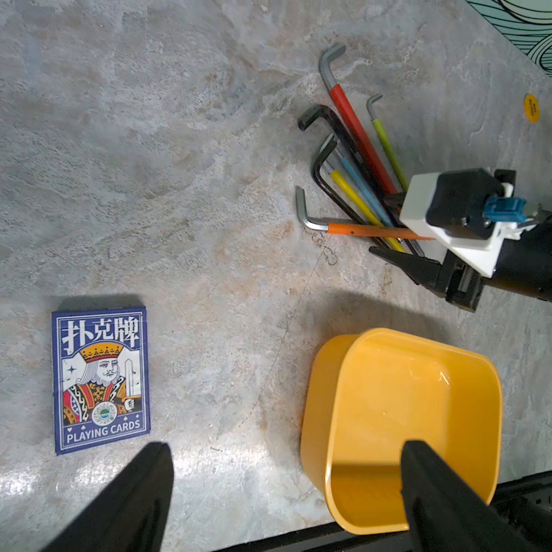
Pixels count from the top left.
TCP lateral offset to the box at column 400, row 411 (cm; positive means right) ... +13.6
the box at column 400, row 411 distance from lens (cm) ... 36.7
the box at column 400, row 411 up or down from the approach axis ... down
